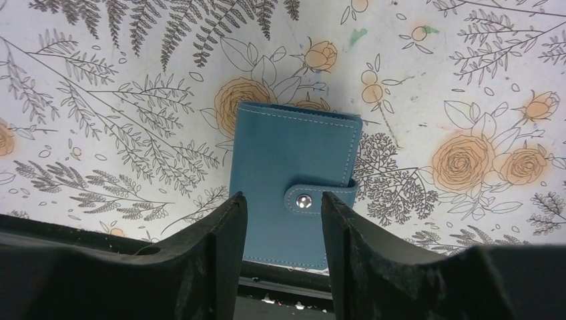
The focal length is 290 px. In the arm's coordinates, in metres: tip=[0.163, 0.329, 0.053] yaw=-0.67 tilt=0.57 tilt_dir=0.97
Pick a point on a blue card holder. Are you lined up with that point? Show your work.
Blue card holder: pixel (296, 143)
Where the gripper would land: (286, 178)
Offset right in the picture ~ 0.006 m
Offset up in the picture ~ 0.023 m
Picture right, in the arm's axes = (cos(yaw), sin(yaw)) = (cos(-0.67), sin(-0.67)) = (0.784, -0.621)
Picture up, in the arm's axes = (-sin(yaw), cos(yaw)) = (0.621, 0.784)
Move = offset right * picture right + offset up * picture up = 0.006 * (0.784, -0.621) + 0.023 * (0.621, 0.784) = (0.019, 0.014) m
New position = tip + move = (0.163, 0.329) + (0.019, 0.014) = (0.182, 0.343) m
Distance to move = sqrt(0.019**2 + 0.014**2) = 0.024 m
Lined up (within 0.02 m)? 0.024 >= 0.02, so no
